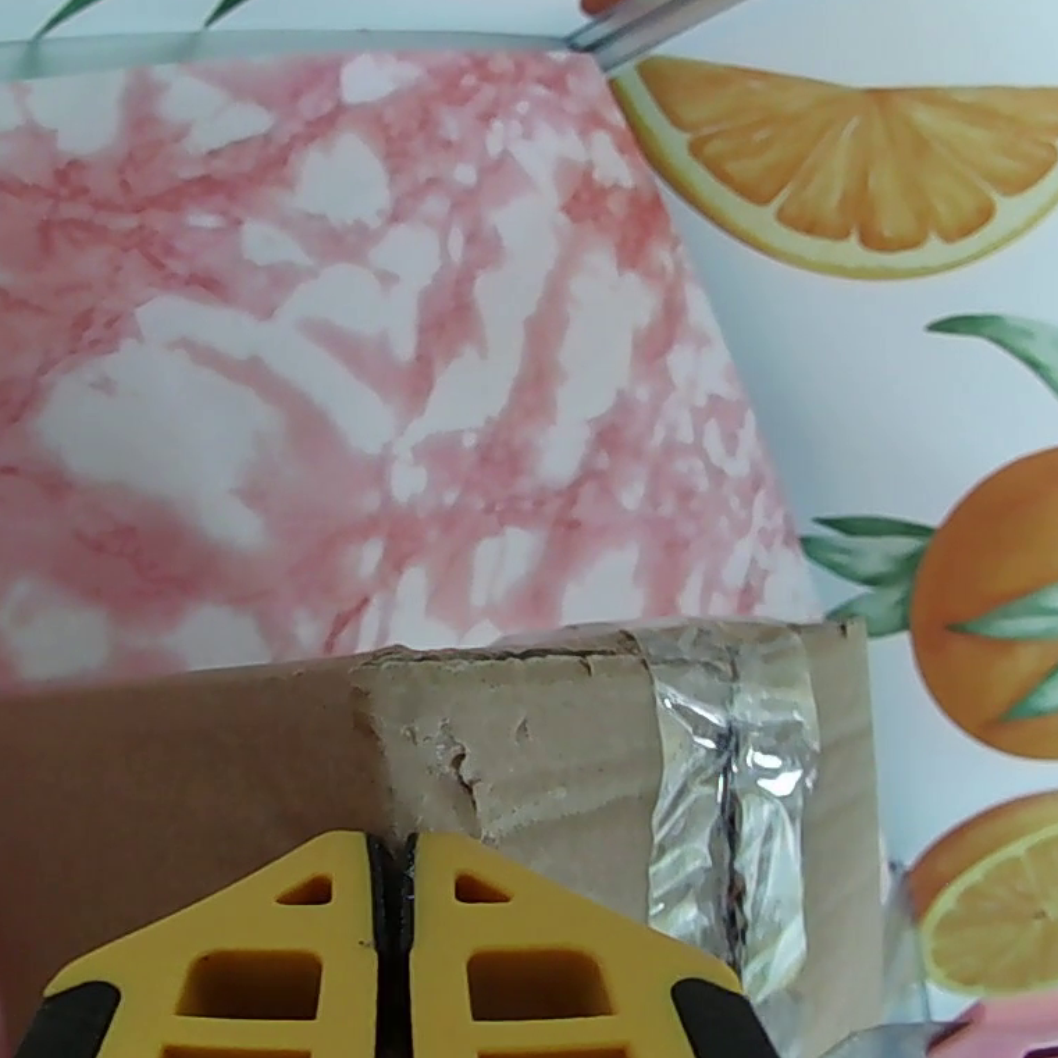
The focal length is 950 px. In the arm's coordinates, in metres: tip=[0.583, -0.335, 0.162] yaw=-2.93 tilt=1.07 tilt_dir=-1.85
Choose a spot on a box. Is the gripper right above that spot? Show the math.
Box: at (331, 727)
Where the gripper would land: (274, 837)
Offset right in the picture ≈ 0.001 m
Offset up in the picture ≈ 0.013 m
Picture right, in the arm's axes = (cos(yaw), sin(yaw)) = (cos(-2.93), sin(-2.93)) = (-0.978, -0.210)
Picture up, in the arm's axes = (-sin(yaw), cos(yaw)) = (0.210, -0.978)
Move = offset right · picture right + offset up · picture up = 0.001 · (-0.978, -0.210) + 0.013 · (0.210, -0.978) = (0.002, -0.013) m
New position = tip + move = (0.583, -0.335) + (0.002, -0.013) = (0.585, -0.348) m
Length of the move = √(0.002² + (-0.013)²) = 0.013 m
Lined up (within 0.02 m)? 0.013 < 0.02, so yes
